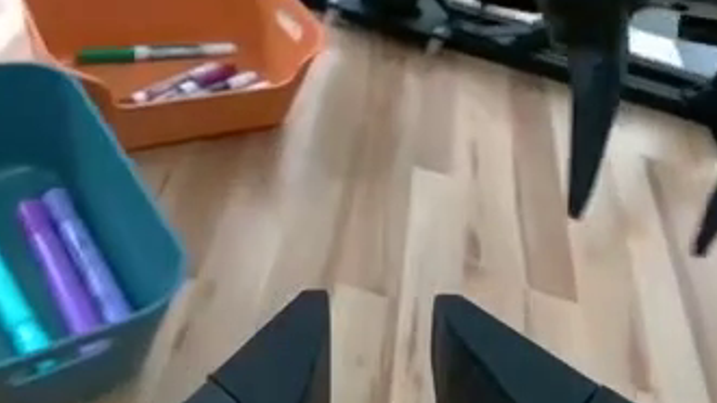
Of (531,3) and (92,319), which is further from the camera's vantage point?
(92,319)

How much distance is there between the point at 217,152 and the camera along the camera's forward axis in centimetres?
52.7

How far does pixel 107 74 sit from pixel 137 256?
0.738ft

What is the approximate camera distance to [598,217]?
1.950ft

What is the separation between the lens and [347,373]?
42.0cm

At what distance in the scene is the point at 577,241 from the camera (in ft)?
1.854

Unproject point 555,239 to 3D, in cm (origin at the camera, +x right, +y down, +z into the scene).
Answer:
(15.5, 3.0, 56.0)

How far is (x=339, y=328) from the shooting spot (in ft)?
1.450

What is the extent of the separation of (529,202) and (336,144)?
6.52 inches

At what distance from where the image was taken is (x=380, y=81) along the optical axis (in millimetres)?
655

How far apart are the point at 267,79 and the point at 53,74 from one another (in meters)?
0.207

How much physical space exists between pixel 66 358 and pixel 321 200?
24.5 centimetres

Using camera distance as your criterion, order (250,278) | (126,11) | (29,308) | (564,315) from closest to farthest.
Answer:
(29,308)
(250,278)
(564,315)
(126,11)

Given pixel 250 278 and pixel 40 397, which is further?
pixel 250 278

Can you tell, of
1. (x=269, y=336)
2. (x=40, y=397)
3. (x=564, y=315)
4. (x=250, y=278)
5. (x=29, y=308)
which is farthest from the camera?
(x=564, y=315)

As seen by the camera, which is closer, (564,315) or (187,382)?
(187,382)

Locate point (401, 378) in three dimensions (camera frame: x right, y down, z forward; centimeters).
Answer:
(2.6, 10.7, 42.8)

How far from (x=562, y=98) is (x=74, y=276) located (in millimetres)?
515

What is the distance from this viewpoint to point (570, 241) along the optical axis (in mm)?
563

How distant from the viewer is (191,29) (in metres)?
0.598

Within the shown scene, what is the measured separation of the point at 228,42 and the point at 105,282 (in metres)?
0.286

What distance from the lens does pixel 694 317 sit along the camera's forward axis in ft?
1.764

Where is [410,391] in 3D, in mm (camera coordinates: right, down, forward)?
(31, 114, 423)
